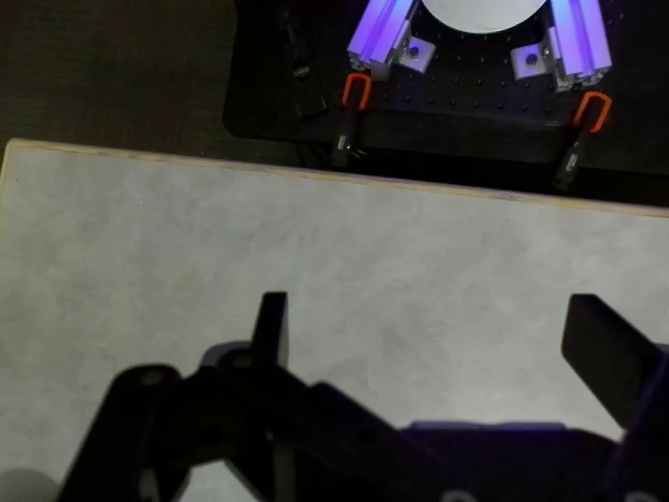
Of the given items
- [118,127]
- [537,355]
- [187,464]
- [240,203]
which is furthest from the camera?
[118,127]

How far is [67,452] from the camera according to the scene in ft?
2.019

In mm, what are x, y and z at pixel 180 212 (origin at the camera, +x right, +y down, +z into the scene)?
(-186, -47, 617)

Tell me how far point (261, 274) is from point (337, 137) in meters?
0.180

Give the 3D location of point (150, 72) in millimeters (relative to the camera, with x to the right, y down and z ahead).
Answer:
(-529, -512, 1474)

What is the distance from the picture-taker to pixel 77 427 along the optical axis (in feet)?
2.021

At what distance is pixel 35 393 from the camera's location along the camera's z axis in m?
0.629

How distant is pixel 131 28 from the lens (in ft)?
4.907

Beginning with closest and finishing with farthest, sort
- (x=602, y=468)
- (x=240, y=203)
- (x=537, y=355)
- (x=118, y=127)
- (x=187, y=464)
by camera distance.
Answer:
(x=602, y=468), (x=187, y=464), (x=537, y=355), (x=240, y=203), (x=118, y=127)

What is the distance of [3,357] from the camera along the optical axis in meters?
0.642

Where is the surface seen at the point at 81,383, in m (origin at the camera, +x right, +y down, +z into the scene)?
(-0.306, 0.160, 0.620)

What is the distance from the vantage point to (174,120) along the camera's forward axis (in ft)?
4.752

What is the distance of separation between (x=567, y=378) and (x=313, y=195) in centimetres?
33.5

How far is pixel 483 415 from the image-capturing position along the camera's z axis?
1.761 ft

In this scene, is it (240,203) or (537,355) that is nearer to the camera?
(537,355)

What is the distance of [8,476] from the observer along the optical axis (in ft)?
2.053

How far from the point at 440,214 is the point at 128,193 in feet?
1.237

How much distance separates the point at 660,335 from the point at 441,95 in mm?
340

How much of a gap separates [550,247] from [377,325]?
0.662ft

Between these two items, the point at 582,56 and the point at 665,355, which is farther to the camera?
the point at 582,56

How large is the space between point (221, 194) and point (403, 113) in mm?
232

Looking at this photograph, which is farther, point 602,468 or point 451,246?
point 451,246

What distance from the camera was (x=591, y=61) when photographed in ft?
1.736
